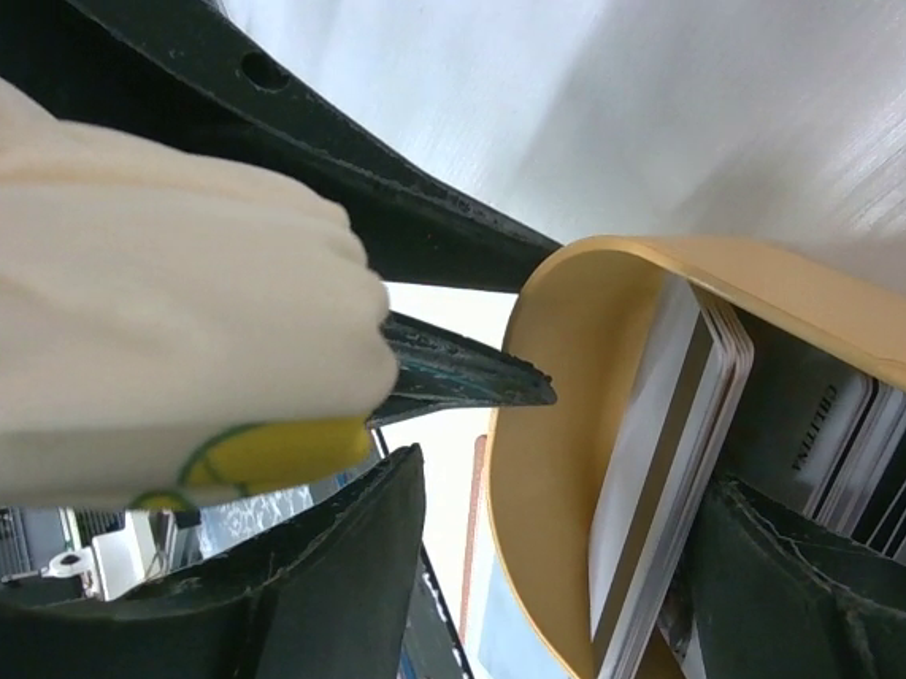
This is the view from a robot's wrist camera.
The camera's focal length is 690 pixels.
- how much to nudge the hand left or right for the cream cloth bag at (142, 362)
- 1.6 in to the left.
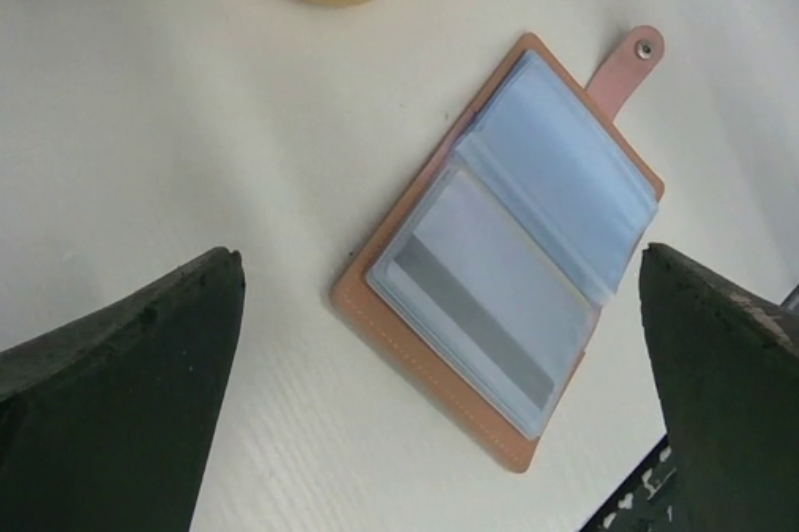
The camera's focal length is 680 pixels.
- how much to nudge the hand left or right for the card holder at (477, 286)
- 0.5 in to the right.
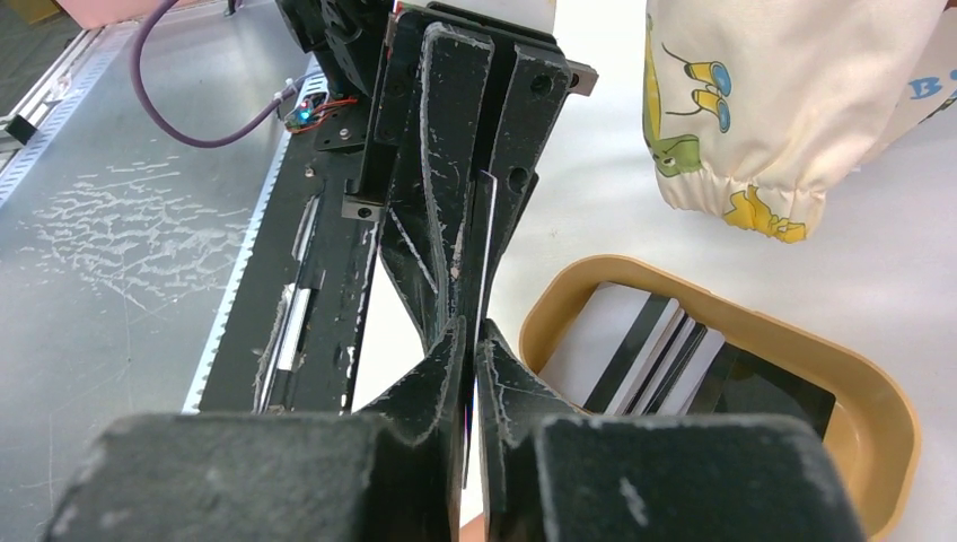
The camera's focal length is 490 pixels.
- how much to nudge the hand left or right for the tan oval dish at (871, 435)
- 8.1 in to the right.
